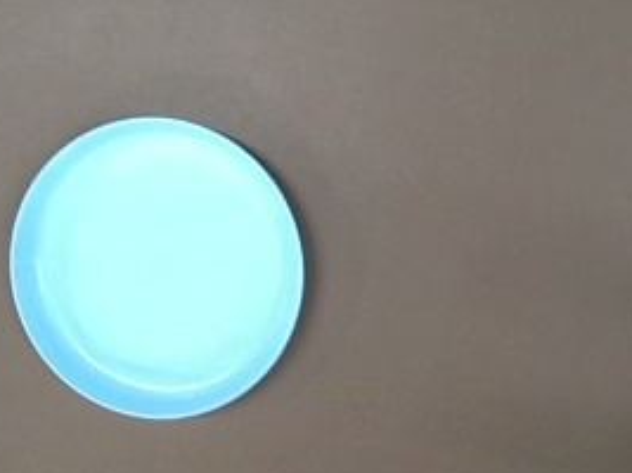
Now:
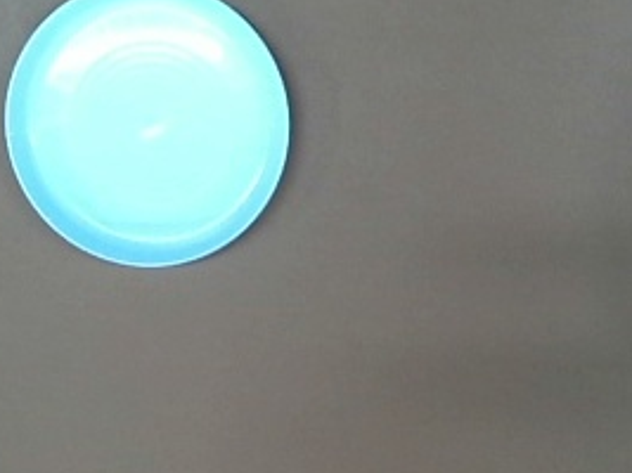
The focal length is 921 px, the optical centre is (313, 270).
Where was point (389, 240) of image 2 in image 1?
[385, 443]
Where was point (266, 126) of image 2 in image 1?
[278, 295]
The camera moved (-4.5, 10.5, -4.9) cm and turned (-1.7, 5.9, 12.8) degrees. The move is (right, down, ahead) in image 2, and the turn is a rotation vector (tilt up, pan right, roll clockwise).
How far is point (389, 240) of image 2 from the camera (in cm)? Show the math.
Same point in image 1: (385, 443)
Lens distortion: small
Without the rotation = (385, 443) rotated by (1.7, -5.9, -12.8) degrees = (324, 405)
Parallax in y = 405 − 240 = 165 px
Pixels from centre = 405 − 270 = 135 px
Depth = (focal length × move down − pixels from centre × move ahead) ÷ parallax = (921 × 10.5 − 135 × (-4.9)) ÷ 165 = (9670.5 − (-661.5)) ÷ 165 = 10332 ÷ 165 = 62.6 cm
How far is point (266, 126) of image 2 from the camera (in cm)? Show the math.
Same point in image 1: (278, 295)
Lens distortion: small
Without the rotation = (278, 295) rotated by (1.7, -5.9, -12.8) degrees = (187, 286)
Parallax in y = 286 − 126 = 160 px
Pixels from centre = 286 − 270 = 16 px
Depth = (focal length × move down − pixels from centre × move ahead) ÷ parallax = (921 × 10.5 − 16 × (-4.9)) ÷ 160 = (9670.5 − (-78.4)) ÷ 160 = 9748.9 ÷ 160 = 60.9 cm
